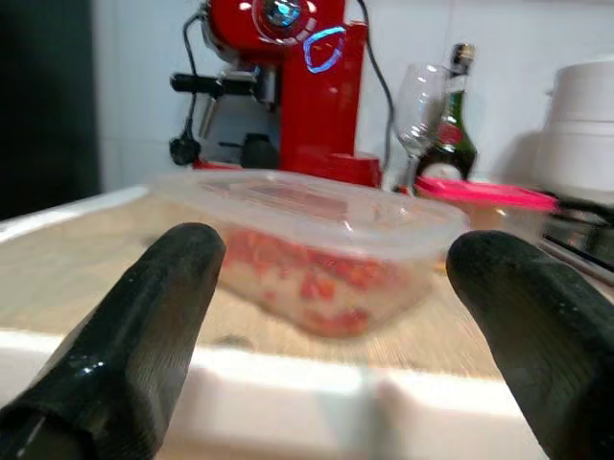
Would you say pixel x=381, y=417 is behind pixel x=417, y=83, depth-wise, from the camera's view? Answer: No
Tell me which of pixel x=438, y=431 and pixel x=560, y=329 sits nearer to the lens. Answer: pixel x=560, y=329
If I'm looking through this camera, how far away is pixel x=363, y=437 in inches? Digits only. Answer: 5.9
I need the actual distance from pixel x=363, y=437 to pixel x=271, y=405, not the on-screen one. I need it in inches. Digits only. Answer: 1.5
